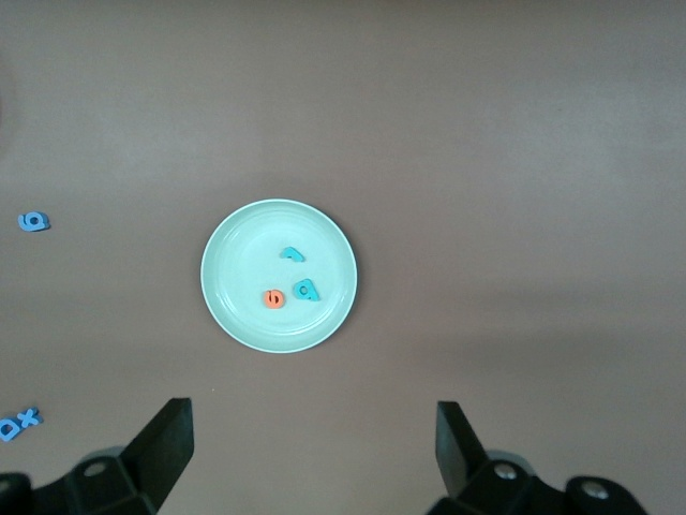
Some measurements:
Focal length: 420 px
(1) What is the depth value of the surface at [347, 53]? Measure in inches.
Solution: 20.2 inches
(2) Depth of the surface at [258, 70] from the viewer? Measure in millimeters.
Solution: 517 millimeters
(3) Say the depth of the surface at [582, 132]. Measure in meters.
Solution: 0.523 meters
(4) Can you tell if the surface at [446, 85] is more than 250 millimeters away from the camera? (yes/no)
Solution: yes
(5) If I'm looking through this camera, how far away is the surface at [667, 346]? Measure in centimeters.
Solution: 56.1 centimeters
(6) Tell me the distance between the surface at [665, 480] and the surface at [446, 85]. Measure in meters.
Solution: 0.630 meters
